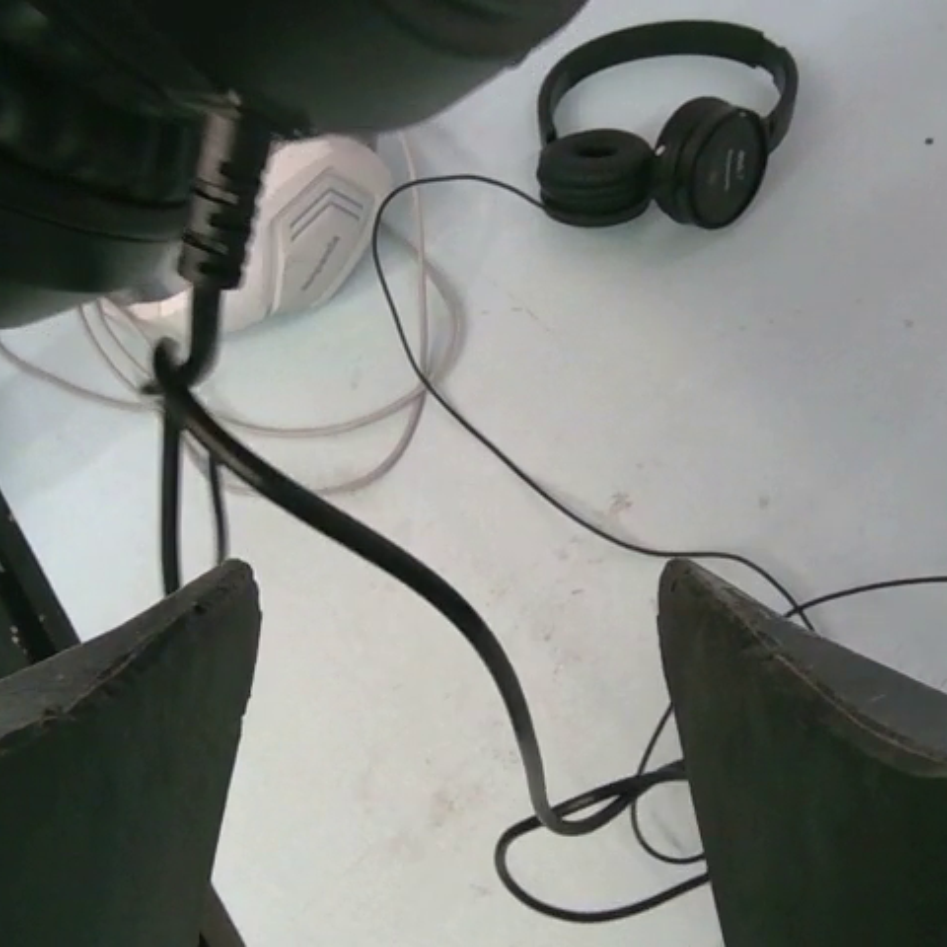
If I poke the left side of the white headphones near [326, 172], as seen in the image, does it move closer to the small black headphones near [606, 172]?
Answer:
yes
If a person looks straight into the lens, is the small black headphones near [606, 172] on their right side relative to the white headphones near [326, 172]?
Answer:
no
